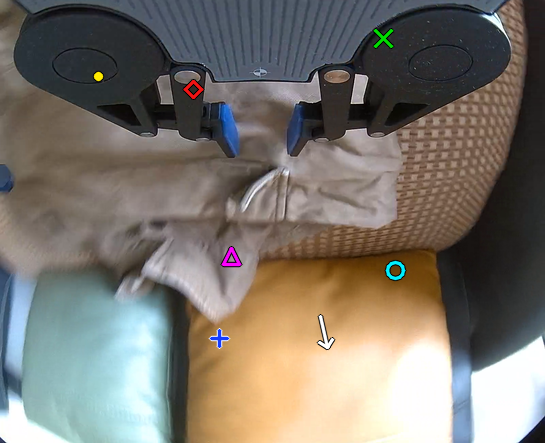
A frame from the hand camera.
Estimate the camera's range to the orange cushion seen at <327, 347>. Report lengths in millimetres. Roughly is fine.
309 mm
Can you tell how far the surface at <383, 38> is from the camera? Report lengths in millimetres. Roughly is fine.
43 mm
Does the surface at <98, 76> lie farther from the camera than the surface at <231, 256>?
No
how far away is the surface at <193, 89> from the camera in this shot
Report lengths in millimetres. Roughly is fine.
65 mm
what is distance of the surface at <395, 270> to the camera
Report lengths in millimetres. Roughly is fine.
353 mm
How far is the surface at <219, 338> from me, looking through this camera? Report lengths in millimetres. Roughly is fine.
335 mm
